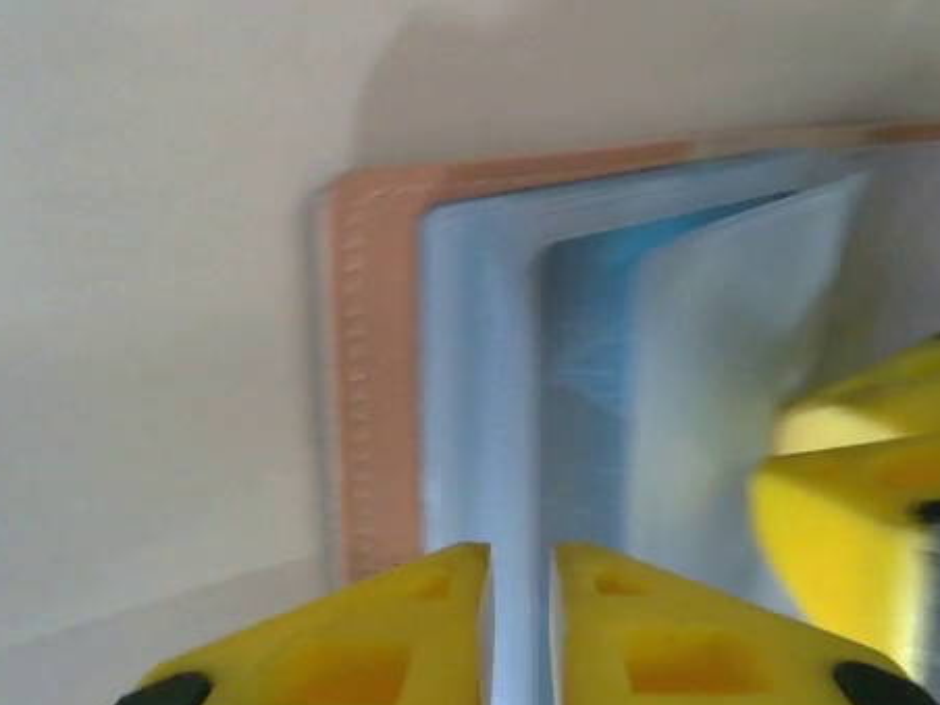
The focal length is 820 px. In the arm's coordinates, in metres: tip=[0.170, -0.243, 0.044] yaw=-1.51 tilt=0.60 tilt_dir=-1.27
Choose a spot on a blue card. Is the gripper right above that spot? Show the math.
Blue card: at (595, 344)
Going straight down, the gripper lands at: (424, 489)
Gap right in the picture ≈ 0.025 m
Gap up in the picture ≈ 0.018 m
Picture right, in the arm's axes = (cos(yaw), sin(yaw)) = (cos(-1.51), sin(-1.51)) = (0.061, -0.998)
Picture up, in the arm's axes = (-sin(yaw), cos(yaw)) = (0.998, 0.061)
Move = gap right × picture right + gap up × picture up = 0.025 × (0.061, -0.998) + 0.018 × (0.998, 0.061) = (0.019, -0.024) m
New position = tip + move = (0.170, -0.243) + (0.019, -0.024) = (0.189, -0.267) m
Length of the move = √(0.019² + (-0.024)²) = 0.031 m
Lined up (within 0.02 m)? 0.031 ≥ 0.02, so no
